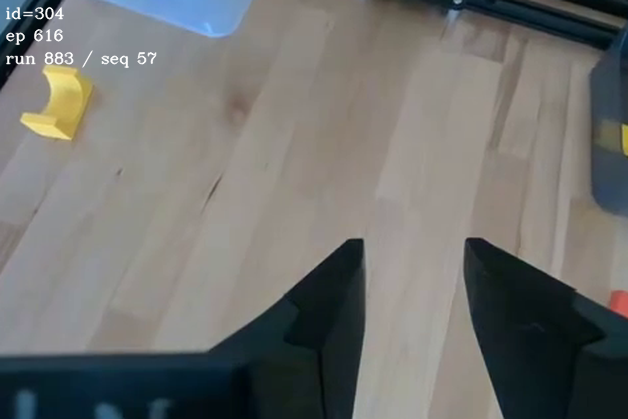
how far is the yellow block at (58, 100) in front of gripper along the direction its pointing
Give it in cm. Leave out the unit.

30.6

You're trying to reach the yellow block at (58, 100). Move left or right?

left

